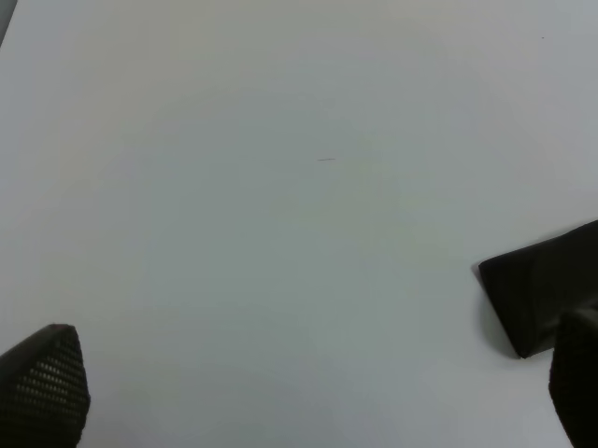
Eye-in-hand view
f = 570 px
Along the camera's viewing axis, point (x=425, y=307) is 38cm out.
Along the camera's viewing axis, point (x=556, y=364) is 12cm out.
Along the camera's viewing axis, point (x=48, y=76) is 50cm out.
Along the camera's viewing axis, point (x=533, y=227) is 42cm out.
